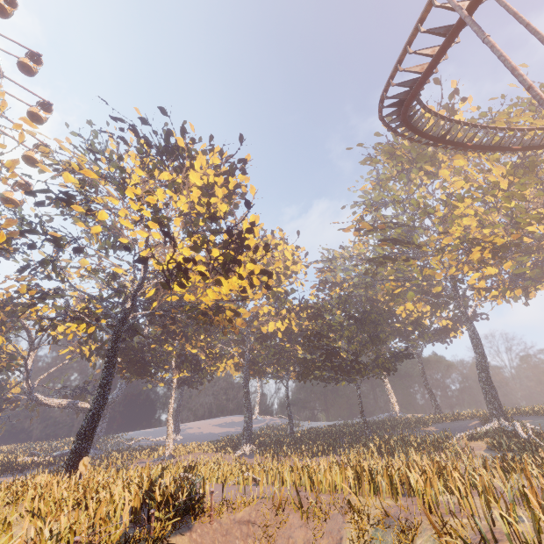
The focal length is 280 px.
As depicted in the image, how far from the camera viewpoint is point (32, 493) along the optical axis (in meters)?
13.1

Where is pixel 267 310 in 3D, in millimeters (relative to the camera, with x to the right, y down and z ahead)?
(-719, 5462, 40198)

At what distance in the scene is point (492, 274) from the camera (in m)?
29.2

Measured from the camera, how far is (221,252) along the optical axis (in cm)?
2237

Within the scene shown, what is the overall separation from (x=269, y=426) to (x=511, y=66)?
7058 centimetres

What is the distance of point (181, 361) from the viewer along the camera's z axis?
3991cm

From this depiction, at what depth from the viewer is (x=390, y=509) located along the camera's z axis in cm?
959

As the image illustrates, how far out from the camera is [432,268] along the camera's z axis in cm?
3156

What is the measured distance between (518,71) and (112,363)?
25.9 metres

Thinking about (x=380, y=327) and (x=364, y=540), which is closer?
(x=364, y=540)

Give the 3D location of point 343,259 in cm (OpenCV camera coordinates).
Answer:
(1671, -298, 6565)

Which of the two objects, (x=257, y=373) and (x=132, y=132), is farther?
(x=257, y=373)

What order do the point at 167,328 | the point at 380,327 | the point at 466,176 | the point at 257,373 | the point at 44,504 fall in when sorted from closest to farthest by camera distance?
the point at 44,504 < the point at 466,176 < the point at 380,327 < the point at 167,328 < the point at 257,373

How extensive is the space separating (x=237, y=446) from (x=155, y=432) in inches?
1919

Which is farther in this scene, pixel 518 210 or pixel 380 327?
pixel 380 327

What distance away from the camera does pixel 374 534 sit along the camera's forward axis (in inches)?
357

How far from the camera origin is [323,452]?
106ft

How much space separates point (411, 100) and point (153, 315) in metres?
31.7

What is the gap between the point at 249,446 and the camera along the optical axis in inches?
1545

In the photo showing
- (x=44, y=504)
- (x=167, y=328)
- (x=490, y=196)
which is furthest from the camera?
(x=167, y=328)

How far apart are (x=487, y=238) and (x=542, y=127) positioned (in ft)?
34.2

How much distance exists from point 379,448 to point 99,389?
2643 centimetres

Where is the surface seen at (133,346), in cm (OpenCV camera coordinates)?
(-2033, 1090, 4150)
